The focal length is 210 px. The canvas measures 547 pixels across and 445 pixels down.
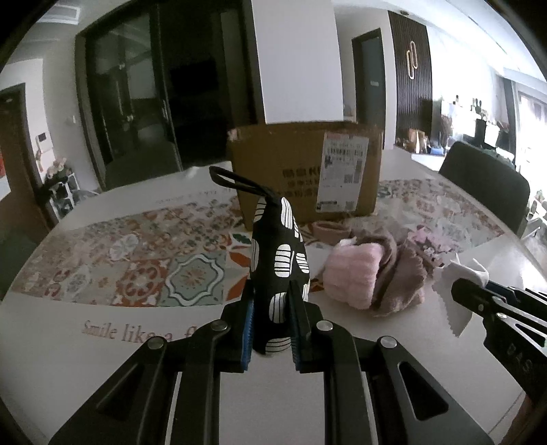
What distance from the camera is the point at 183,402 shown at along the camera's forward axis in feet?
0.126

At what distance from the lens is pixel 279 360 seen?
17.4cm

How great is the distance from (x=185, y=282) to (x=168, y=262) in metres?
0.061

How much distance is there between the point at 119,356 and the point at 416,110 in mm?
3249

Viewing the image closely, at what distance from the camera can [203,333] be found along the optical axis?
7.0cm

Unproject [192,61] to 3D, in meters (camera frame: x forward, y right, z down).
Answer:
(1.134, -0.605, -1.324)

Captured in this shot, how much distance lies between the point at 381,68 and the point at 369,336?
11.007ft

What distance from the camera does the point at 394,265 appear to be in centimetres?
20.3

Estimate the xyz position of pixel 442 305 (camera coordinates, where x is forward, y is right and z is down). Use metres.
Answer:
(0.184, 0.213, 0.090)

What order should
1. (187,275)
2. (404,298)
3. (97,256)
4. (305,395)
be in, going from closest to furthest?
(305,395), (404,298), (187,275), (97,256)

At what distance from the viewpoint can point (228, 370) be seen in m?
0.062

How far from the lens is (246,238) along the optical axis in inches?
13.19

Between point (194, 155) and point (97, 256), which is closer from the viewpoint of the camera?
point (97, 256)

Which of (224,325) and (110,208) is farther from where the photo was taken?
(110,208)

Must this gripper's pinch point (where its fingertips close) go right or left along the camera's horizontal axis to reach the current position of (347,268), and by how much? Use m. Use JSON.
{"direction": "right", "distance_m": 0.071}

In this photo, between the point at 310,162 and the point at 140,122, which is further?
the point at 140,122

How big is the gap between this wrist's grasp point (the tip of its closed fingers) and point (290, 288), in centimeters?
2.9

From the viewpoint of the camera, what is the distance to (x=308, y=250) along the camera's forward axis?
298mm

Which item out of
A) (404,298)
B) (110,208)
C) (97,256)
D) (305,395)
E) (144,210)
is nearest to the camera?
(305,395)

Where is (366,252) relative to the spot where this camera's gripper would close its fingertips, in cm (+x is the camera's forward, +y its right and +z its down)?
(5.1, 8.9, -1.7)

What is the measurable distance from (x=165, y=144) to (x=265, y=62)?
3.200ft

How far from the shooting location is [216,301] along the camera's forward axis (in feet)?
0.787

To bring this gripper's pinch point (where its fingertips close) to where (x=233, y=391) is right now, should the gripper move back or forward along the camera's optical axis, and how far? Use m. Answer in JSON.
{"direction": "forward", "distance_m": 0.019}

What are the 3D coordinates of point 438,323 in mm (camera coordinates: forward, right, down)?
(168, 193, 105)

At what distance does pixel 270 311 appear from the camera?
0.098m

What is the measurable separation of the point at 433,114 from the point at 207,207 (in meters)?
3.236

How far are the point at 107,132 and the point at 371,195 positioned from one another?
6.720 feet
